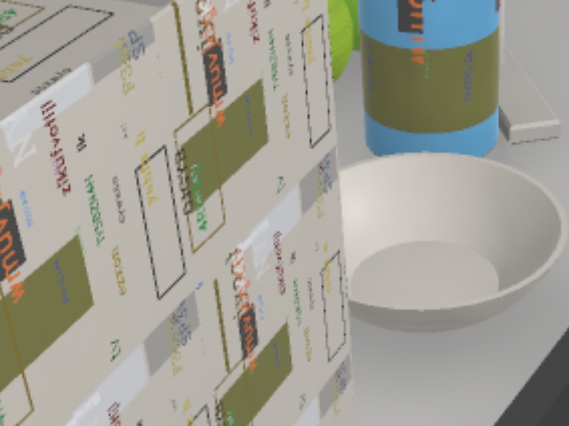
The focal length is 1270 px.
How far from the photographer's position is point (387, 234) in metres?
0.621

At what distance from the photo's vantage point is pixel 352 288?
59.1cm

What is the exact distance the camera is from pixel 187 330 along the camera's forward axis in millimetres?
332

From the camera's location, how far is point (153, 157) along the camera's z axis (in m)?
0.303

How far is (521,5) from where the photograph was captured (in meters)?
0.859
